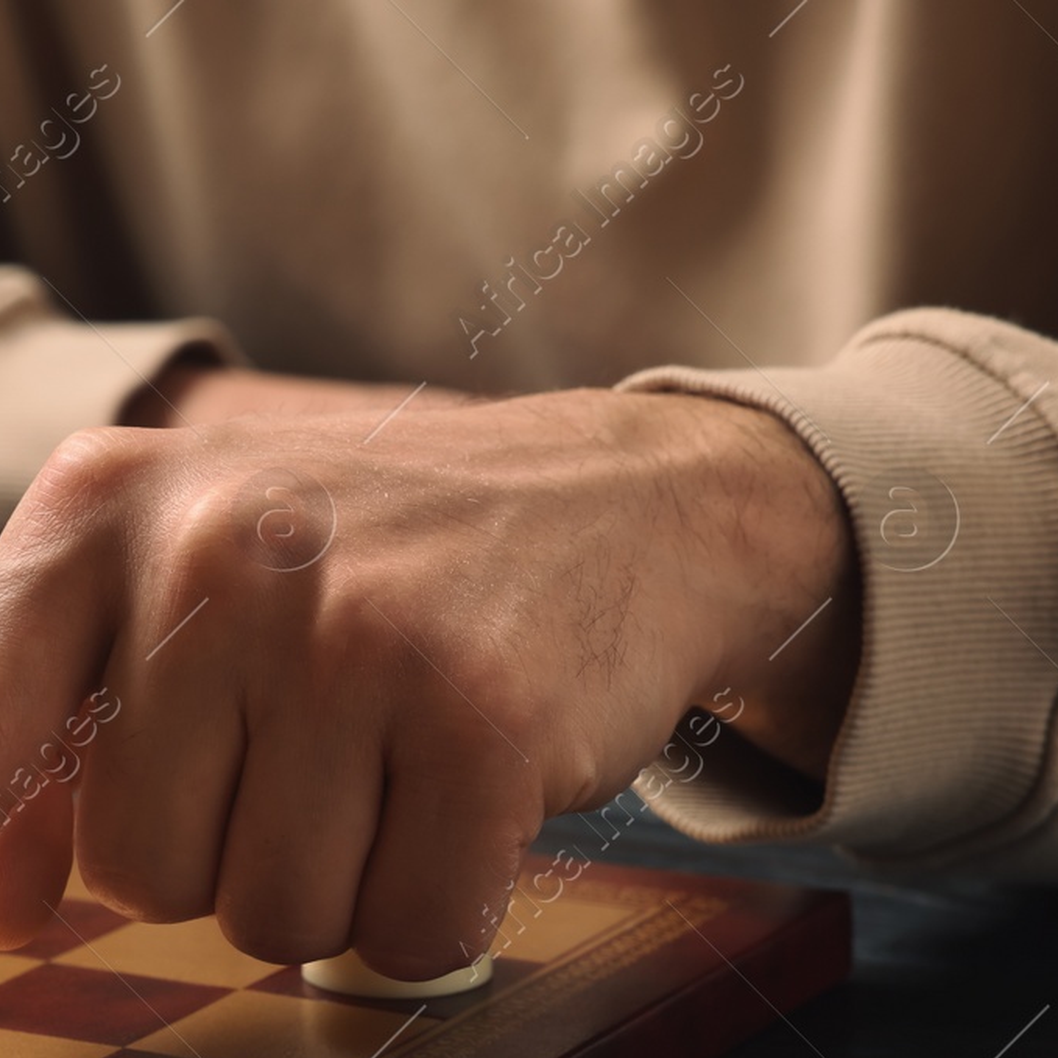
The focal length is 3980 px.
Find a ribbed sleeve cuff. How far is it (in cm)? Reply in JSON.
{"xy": [931, 599], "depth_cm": 59.4}
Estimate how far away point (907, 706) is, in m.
0.592
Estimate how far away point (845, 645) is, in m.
0.603
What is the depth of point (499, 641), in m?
0.537
